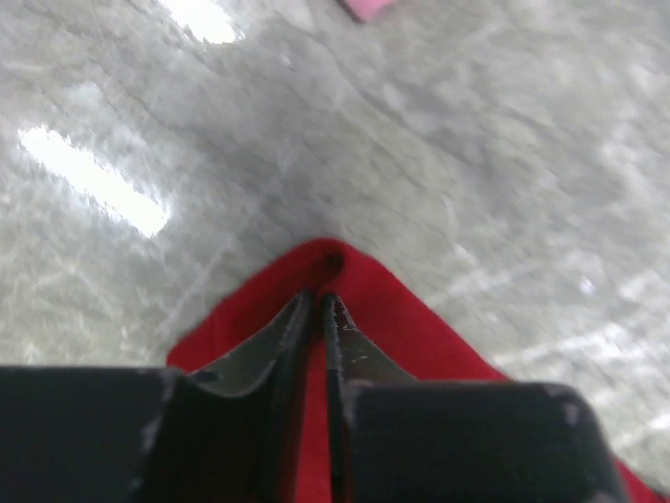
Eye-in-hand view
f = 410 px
how far is point (182,344) from point (423,310) in real life
Answer in centimeters.
Answer:
approximately 9 centimeters
Depth of point (423,310) from the viewer in centimeters?
Answer:
approximately 17 centimeters
Compared with point (114,204), is point (527,277) farther from the camera?
Answer:
yes
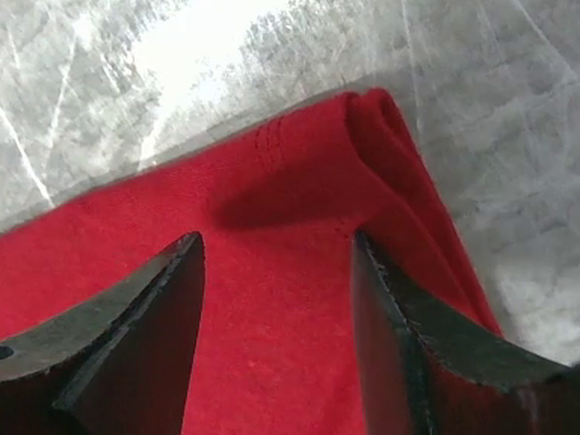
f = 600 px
how far is point (518,68) from point (287,21) in real life
Answer in centimeters.
Answer:
approximately 5 centimeters
Depth of point (295,431) from the viewer in centimeters?
Answer:
approximately 20 centimeters
Compared with point (287,21), is point (192,115) farther from the camera?
Answer:
yes
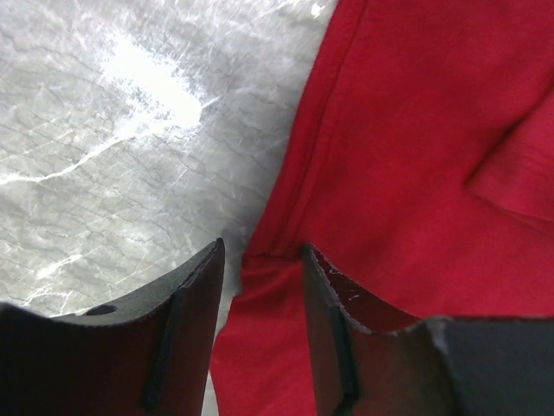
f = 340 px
how far is point (443,306) from point (231,255) in real life
Answer in centimeters.
Answer:
approximately 11 centimeters
Depth of point (104,185) from the viewer in centimeters?
Answer:
approximately 14 centimeters
Compared with point (552,160), is point (443,306) farther from the camera?
Answer:
yes
